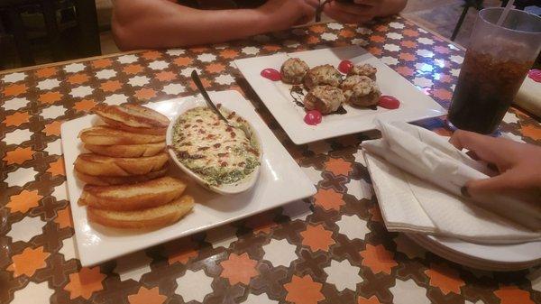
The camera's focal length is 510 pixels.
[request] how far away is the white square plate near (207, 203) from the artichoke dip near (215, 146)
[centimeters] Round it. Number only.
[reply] 7
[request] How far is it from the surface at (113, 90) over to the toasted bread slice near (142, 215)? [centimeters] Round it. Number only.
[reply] 32
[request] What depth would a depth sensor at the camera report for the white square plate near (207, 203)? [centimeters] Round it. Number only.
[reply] 56
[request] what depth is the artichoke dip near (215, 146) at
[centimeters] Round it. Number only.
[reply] 60
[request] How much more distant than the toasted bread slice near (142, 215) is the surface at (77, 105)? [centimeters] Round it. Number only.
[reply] 22
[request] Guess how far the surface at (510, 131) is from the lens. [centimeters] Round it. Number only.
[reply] 77
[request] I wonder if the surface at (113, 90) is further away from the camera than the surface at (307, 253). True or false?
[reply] true
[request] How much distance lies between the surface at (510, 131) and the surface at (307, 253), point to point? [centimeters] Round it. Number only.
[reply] 41
